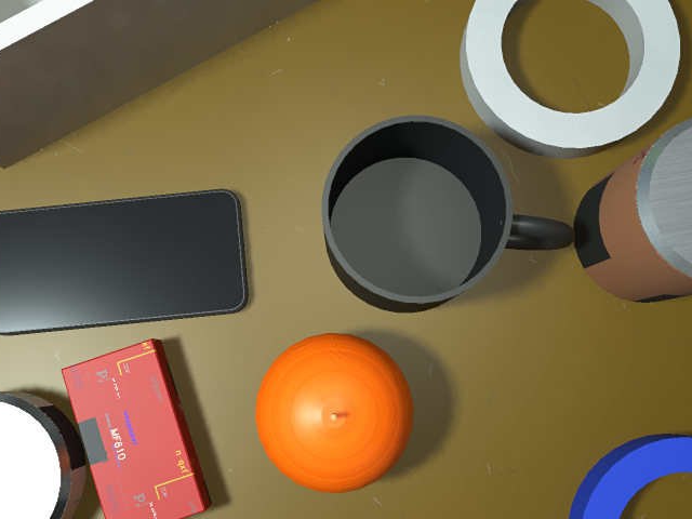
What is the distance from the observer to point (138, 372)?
1.460 ft

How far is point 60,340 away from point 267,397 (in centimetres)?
13.4

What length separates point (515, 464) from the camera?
464 mm

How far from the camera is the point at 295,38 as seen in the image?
0.492 meters

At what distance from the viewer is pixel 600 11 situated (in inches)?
19.47

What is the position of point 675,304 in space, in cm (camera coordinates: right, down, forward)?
(17.7, 2.4, 47.5)

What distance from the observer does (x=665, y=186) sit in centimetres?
37.0

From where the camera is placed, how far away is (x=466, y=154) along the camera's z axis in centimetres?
43.1

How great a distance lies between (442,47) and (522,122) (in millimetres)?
68

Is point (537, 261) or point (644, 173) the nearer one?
point (644, 173)

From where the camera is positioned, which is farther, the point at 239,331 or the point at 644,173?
the point at 239,331

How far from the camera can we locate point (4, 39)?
1.201 ft

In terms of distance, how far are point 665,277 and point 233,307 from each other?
0.216m

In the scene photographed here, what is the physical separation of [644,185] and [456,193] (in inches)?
4.90

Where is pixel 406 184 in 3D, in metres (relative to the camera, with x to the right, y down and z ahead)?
(0.033, -0.041, 0.478)

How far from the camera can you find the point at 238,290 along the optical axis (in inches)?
18.34
